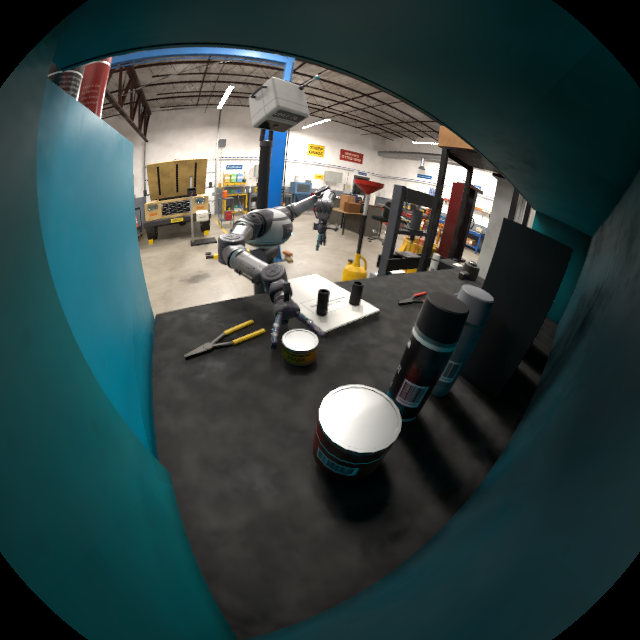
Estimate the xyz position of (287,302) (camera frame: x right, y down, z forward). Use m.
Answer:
(-0.068, -0.037, 0.494)

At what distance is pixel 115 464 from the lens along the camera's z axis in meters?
0.111

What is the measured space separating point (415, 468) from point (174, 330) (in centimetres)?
56.1

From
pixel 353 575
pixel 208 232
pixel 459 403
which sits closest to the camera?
pixel 353 575

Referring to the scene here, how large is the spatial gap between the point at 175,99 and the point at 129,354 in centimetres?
998.1

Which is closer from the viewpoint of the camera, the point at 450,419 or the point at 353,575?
the point at 353,575

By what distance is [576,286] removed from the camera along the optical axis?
625 mm

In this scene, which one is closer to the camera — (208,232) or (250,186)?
(208,232)

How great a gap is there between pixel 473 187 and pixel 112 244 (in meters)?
2.929

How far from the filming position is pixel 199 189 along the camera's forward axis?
529.2 centimetres

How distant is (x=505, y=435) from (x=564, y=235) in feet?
3.619

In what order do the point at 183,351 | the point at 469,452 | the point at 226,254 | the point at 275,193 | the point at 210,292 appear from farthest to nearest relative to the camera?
the point at 275,193, the point at 210,292, the point at 226,254, the point at 183,351, the point at 469,452

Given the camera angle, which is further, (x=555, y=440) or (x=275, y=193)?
(x=275, y=193)

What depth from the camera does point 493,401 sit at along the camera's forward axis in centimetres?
39.2

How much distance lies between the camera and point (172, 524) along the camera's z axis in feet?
0.490

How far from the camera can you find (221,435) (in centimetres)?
30.1

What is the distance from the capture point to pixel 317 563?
6.54 inches

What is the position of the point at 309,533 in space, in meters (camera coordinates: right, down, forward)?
(-0.012, 0.250, 0.200)

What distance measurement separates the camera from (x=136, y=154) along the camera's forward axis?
18.006 feet

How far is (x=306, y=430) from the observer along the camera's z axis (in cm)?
33.1

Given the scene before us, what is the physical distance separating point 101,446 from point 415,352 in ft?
1.128

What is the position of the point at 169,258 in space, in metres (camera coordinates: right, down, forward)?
(-2.834, -1.158, 3.769)

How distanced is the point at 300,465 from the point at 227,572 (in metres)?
0.178
